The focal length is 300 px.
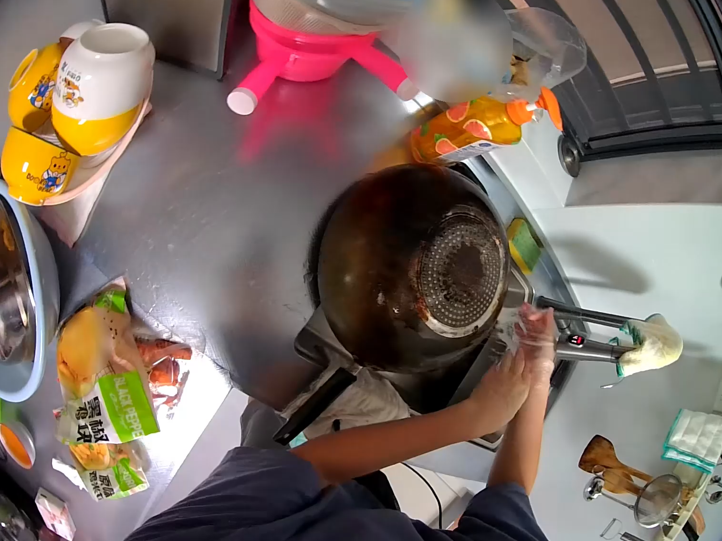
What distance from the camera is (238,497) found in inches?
7.76

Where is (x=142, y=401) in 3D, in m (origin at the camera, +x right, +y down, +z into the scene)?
(-0.270, 0.161, 0.261)

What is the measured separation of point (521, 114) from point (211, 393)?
0.609 m

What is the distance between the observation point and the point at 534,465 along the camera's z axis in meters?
0.327

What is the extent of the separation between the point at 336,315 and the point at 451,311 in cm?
15.5

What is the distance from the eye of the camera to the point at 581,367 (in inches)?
26.09

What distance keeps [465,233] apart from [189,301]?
40.3 centimetres

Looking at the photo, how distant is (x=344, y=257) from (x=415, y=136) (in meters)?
0.260

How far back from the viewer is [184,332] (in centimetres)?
37.4

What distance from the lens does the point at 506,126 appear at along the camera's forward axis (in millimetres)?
394

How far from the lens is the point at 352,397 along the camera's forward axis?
485mm

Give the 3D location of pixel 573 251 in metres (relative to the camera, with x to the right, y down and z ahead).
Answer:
(0.500, -0.046, 0.557)

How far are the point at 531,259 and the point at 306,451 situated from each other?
23.23 inches

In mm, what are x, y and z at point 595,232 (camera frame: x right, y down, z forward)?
(507, -82, 482)

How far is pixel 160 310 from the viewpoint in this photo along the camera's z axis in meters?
0.359

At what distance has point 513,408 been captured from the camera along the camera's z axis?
12.82 inches

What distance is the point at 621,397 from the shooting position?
451 millimetres
